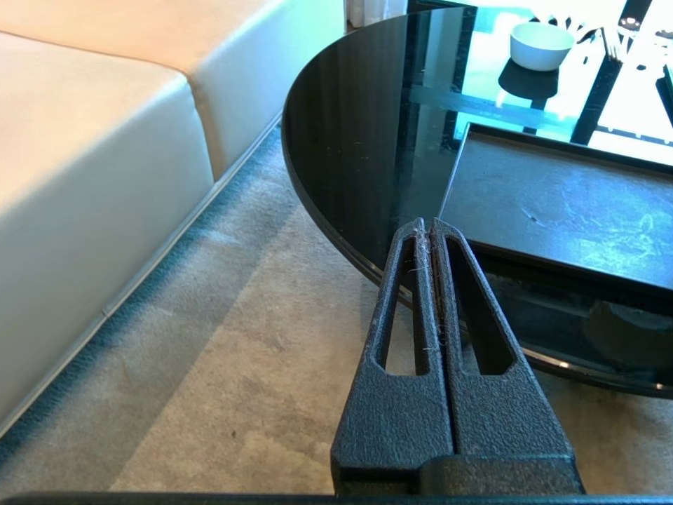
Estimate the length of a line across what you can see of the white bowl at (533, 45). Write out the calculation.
Real span ≈ 10.6 cm
Opposite edges: (510, 44), (570, 49)
Apparent span = √((570 - 510)² + (49 - 44)²) = 60 px
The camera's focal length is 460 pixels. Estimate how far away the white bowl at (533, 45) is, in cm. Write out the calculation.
Distance from the camera = focal length × real span / apparent span = 460 × 10.6 / 60 = 81.3 cm
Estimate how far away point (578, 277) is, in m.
0.488
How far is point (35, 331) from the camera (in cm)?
63.7
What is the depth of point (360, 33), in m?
0.875
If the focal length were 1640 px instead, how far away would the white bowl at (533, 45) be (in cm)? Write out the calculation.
Distance from the camera = focal length × real span / apparent span = 1640 × 10.6 / 60 = 289.7 cm
